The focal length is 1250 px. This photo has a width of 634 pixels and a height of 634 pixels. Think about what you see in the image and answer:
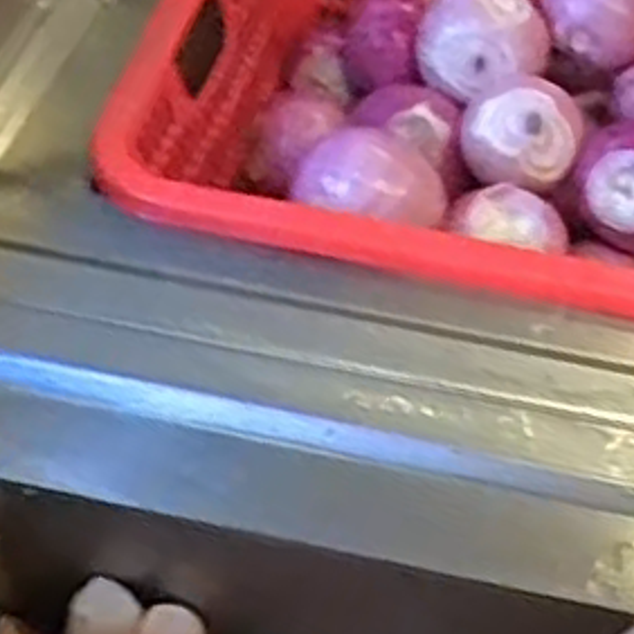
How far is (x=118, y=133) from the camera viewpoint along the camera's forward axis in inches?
31.96

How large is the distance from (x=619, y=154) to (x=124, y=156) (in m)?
0.32

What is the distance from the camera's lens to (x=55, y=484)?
26.27 inches

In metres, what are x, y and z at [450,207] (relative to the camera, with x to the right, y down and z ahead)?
(0.087, -0.071, 0.804)

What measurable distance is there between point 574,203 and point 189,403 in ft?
0.99

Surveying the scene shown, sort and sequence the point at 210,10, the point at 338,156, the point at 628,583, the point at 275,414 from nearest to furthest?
the point at 628,583
the point at 275,414
the point at 338,156
the point at 210,10

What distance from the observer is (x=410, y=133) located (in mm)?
872

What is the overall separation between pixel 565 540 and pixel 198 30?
0.46 meters

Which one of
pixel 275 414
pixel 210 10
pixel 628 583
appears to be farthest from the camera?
pixel 210 10

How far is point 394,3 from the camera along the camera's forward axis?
36.55 inches

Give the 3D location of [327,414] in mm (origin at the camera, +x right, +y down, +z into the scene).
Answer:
(6, 53, 685)

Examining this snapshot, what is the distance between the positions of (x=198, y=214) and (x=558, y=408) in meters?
0.26

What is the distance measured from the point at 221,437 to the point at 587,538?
0.20 metres

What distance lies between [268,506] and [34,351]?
169mm

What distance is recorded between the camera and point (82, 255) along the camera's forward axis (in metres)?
0.77

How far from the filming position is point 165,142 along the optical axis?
0.85 meters

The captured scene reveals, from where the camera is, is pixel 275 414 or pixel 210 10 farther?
pixel 210 10

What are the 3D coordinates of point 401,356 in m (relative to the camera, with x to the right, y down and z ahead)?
(0.048, 0.022, 0.711)

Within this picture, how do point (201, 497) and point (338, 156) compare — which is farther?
point (338, 156)

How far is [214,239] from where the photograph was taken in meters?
0.77

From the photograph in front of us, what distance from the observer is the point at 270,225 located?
76.8 centimetres

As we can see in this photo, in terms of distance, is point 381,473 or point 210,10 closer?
point 381,473

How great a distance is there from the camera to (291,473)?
663 millimetres
